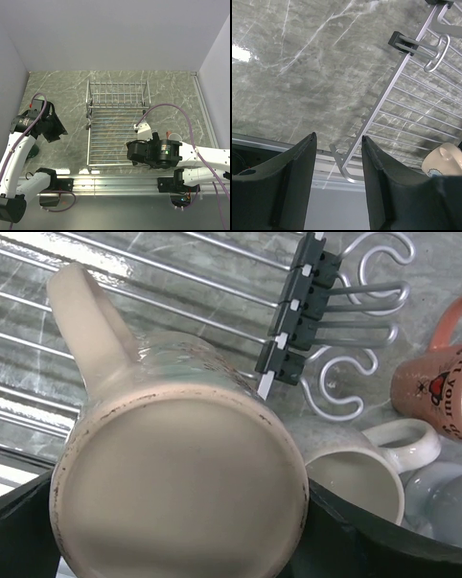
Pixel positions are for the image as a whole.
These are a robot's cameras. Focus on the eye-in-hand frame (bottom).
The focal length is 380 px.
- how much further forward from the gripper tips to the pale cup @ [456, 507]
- Approx. 43 millimetres.
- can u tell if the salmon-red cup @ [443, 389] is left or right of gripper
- Right.
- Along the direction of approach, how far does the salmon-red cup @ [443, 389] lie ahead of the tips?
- Approx. 83 millimetres.
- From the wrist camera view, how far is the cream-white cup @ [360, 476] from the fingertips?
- Approx. 145 millimetres.
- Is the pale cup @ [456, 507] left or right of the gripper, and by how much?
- Right 187 millimetres.
